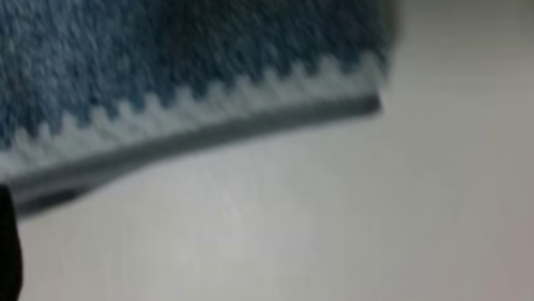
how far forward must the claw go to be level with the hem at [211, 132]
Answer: Approx. 61mm
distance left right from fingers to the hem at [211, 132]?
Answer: 17mm left
